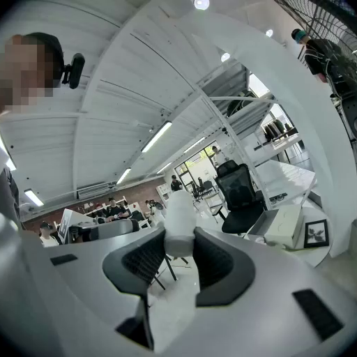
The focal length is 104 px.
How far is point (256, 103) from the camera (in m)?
0.713
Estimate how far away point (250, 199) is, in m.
1.281
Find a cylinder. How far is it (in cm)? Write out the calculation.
Pixel: (179, 219)
Edge pixels: (164, 224), (196, 224)
Span in the image = 196 - 164 = 32 px
Actual span ≈ 3.3 cm
Distance from the camera = focal length · actual span / span in the image = 104 · 3.3 / 32 = 10.7 cm
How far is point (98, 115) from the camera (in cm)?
155.5
